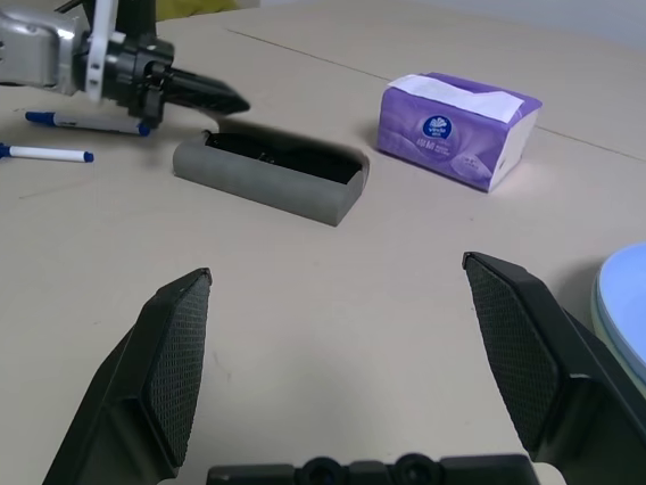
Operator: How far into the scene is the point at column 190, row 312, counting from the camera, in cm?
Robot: Around 10.9 centimeters
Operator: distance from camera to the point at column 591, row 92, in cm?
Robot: Around 65.1 centimeters
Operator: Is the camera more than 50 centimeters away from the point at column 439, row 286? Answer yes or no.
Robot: No
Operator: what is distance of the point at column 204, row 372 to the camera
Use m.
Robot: Around 0.242 meters
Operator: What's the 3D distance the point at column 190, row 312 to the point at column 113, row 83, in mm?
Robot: Around 319 millimeters
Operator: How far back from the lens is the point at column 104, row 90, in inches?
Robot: Around 14.2 inches
